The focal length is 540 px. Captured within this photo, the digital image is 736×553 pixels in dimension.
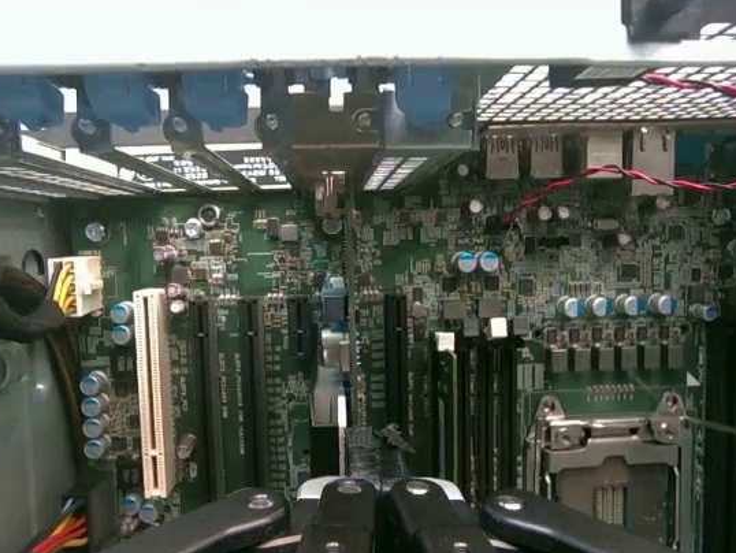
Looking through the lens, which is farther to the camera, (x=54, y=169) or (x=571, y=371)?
(x=571, y=371)

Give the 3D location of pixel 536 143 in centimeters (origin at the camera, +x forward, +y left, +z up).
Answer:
(21.7, -6.7, 5.3)

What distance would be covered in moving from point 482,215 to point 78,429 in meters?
0.20

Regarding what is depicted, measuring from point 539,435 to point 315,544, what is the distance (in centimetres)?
17.0

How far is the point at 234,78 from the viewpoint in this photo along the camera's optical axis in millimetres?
105

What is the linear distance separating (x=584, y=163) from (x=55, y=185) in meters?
0.19

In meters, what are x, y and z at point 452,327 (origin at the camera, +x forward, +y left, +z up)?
(0.236, -0.036, -0.022)

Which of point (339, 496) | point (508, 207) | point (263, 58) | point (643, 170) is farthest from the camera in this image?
point (508, 207)

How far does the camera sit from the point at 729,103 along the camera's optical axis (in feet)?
0.57

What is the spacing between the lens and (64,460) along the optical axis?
22.1cm

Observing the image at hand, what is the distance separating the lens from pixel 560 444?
23.5 cm

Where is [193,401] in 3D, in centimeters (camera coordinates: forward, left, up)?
(22.8, 7.5, -5.4)

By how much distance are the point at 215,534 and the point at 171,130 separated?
0.270ft

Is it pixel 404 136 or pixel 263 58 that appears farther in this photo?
pixel 404 136

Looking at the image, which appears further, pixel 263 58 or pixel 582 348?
pixel 582 348

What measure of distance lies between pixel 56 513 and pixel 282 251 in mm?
142

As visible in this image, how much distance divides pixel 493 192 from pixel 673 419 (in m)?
0.13

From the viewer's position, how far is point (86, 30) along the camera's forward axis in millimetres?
75

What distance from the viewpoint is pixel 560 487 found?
0.24 m

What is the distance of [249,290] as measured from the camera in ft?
0.75

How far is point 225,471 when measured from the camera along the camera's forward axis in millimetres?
231

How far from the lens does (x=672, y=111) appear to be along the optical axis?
187 mm

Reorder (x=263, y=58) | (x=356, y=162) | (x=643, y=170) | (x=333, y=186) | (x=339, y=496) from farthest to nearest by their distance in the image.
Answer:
(x=643, y=170) > (x=333, y=186) > (x=356, y=162) > (x=339, y=496) > (x=263, y=58)
